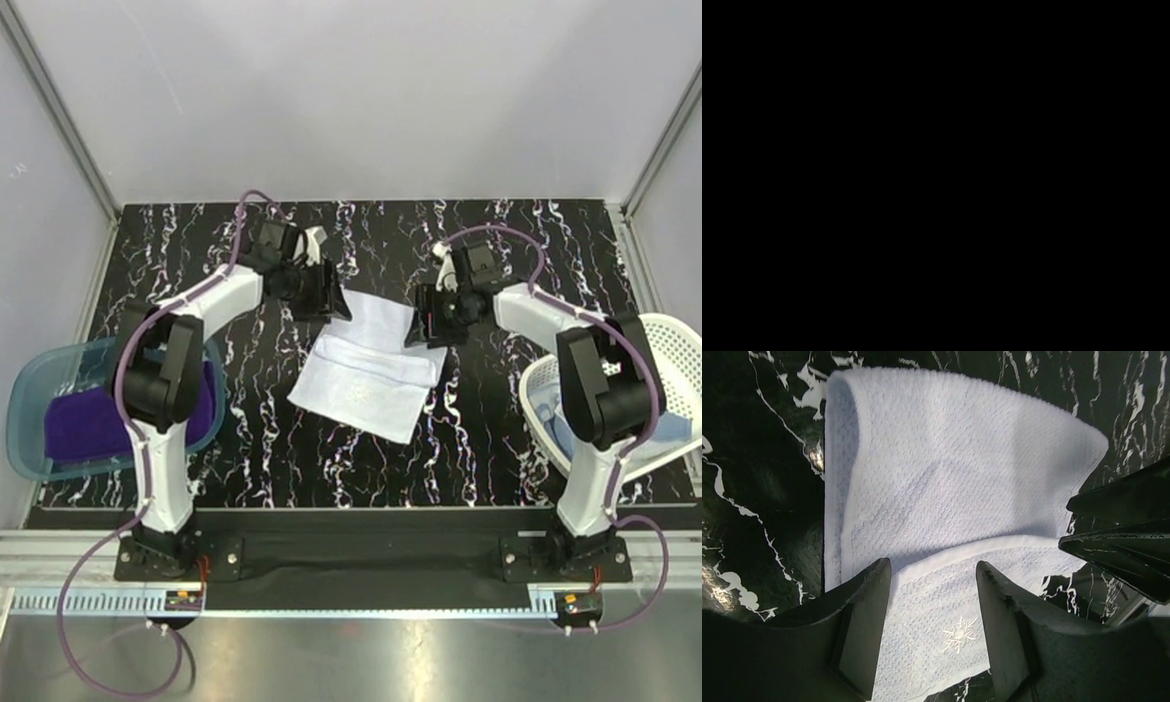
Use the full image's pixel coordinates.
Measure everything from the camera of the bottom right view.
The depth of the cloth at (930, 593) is 21.9 cm.
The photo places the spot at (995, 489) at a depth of 23.7 cm.
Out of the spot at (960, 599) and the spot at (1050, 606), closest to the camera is the spot at (1050, 606).
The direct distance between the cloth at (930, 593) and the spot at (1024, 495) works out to 12.2 cm.
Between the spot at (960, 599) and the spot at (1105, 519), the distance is 14.9 cm.
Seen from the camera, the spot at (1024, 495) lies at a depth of 25.8 cm.
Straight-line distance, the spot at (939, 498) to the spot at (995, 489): 5.5 cm.
